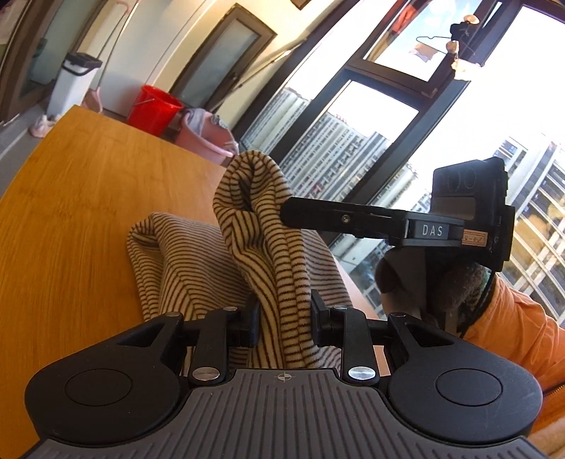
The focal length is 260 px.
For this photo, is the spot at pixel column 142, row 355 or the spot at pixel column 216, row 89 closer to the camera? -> the spot at pixel column 142, row 355
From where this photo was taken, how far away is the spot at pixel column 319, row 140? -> 145.3 centimetres
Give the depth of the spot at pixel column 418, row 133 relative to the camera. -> 96.1 centimetres
